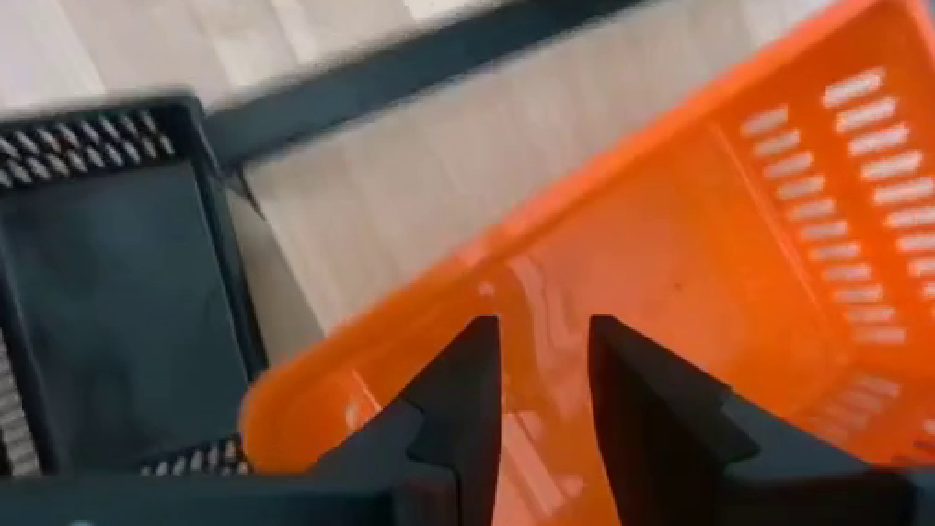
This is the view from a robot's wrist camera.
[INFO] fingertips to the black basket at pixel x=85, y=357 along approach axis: 0.12 m.
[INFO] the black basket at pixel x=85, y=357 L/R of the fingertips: Left.
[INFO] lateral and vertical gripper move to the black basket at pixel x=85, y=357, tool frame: Left 0.18 m, down 0.08 m.
